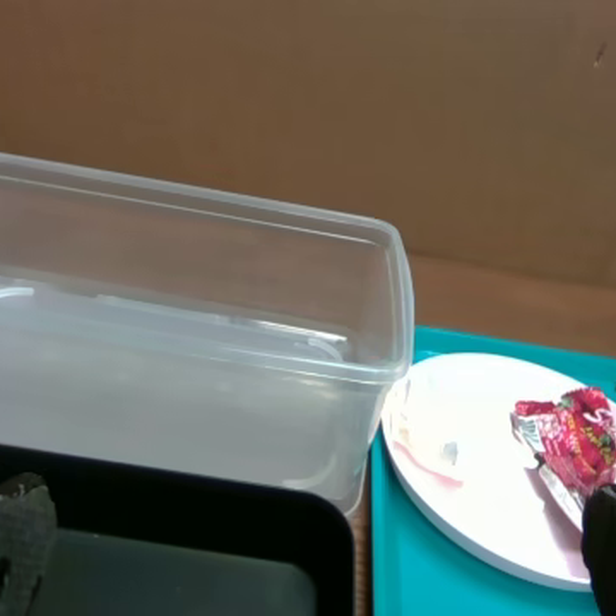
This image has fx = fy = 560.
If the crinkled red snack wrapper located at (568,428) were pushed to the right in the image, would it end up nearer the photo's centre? no
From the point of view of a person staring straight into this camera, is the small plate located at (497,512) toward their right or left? left
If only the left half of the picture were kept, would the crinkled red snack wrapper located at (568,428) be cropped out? yes
